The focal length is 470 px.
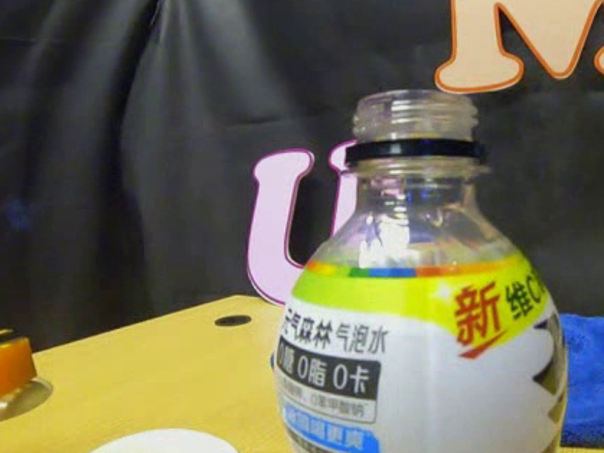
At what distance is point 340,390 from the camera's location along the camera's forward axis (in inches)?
2.86

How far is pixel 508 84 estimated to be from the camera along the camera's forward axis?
54.5 centimetres

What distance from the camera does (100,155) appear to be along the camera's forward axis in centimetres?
99.0

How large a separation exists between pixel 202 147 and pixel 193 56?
254mm

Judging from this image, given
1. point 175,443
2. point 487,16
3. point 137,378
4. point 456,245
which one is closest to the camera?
point 456,245

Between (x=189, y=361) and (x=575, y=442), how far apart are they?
1.475 feet

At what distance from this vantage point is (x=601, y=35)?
0.456 metres

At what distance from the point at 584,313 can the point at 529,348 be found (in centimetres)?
58.4

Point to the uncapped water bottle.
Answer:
(418,426)

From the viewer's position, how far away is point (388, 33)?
2.244 ft

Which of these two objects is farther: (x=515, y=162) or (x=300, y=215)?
(x=300, y=215)

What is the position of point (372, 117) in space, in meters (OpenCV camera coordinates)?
(0.014, -0.026, 0.094)

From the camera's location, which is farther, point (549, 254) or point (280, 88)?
point (280, 88)

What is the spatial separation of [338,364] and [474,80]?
0.598m

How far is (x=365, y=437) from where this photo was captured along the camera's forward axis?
71 millimetres

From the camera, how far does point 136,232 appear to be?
1.025m

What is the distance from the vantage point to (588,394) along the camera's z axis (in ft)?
0.933

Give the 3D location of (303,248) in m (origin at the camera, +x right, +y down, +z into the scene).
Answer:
(0.002, 0.046, 0.855)
